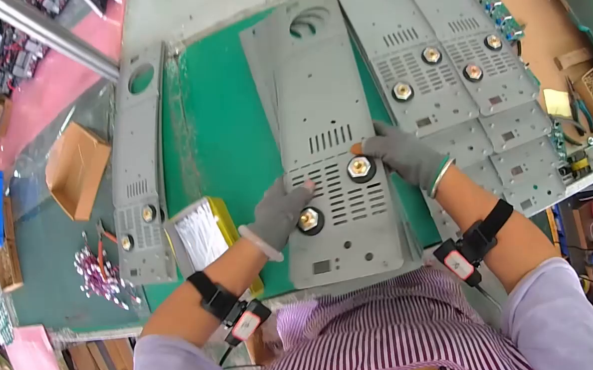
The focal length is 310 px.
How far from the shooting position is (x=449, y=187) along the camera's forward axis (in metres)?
0.327

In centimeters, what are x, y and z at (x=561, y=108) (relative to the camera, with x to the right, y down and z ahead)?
(63.2, -19.1, 51.8)

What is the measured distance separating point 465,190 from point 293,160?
246 mm

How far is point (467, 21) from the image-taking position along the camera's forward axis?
478 mm

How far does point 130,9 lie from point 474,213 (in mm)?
1066

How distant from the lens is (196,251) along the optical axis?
23.04 inches

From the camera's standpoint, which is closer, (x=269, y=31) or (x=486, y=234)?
(x=486, y=234)

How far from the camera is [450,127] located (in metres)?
0.460

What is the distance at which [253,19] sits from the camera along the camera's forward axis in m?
0.631

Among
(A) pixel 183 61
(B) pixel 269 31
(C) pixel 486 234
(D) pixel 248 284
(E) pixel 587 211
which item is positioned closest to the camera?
(C) pixel 486 234

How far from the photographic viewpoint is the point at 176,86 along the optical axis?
65.5cm

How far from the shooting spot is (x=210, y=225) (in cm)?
58.0

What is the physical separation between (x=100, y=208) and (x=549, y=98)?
1.151 metres

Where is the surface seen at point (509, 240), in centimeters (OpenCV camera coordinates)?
(22.4, 6.2, 26.5)

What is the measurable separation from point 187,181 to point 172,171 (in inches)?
2.02

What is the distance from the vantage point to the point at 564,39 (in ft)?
1.677

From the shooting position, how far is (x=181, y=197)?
2.054ft

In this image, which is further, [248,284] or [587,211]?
[587,211]

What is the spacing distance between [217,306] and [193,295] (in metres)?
0.030

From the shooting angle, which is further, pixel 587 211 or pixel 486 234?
pixel 587 211

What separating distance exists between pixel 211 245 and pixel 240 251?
0.237m

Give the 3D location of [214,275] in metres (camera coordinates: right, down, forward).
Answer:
(-0.101, 0.108, 0.350)

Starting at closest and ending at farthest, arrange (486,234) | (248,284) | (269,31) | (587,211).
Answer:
(486,234)
(248,284)
(269,31)
(587,211)
